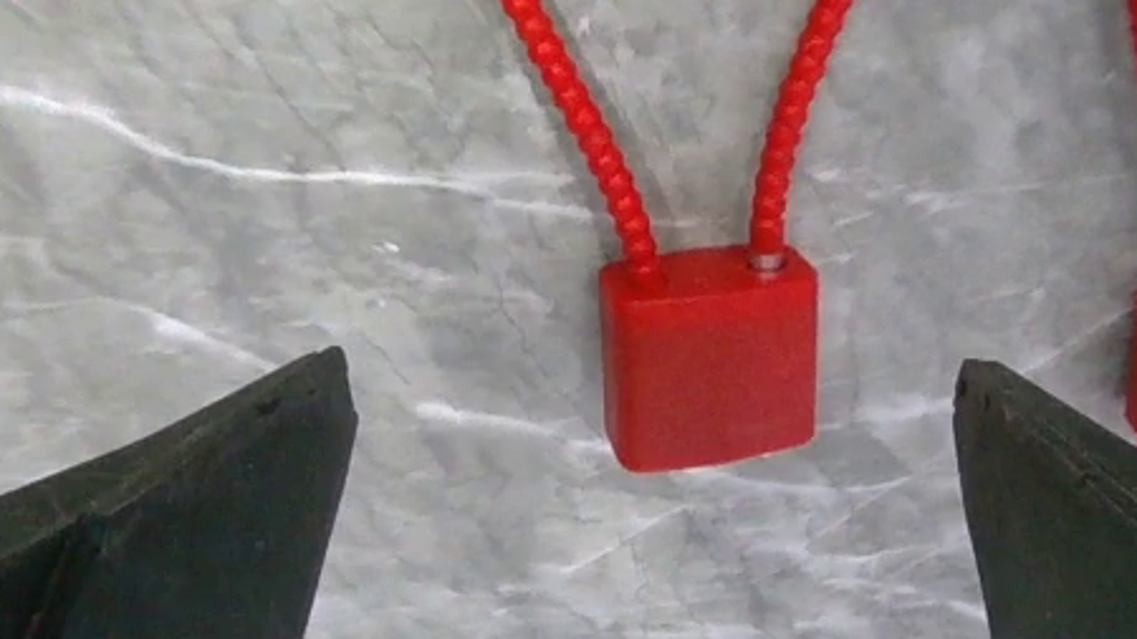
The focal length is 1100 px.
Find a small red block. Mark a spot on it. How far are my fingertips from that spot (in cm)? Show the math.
Where the fingertips would meet: at (646, 388), depth: about 14.9 cm
Small red block: at (711, 324), depth: about 16.7 cm
Ahead = object depth - fingertip depth = 16.7 - 14.9 = 1.8 cm
Right of the fingertips: about 0.9 cm
Down from the fingertips: about -0.7 cm
Distance = sqrt(ahead^2 + right^2 + down^2) = sqrt(1.8^2 + 0.9^2 + (-0.7)^2) = 2.1 cm
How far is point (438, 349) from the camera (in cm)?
18.4
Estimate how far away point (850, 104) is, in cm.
17.3
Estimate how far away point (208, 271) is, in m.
0.169
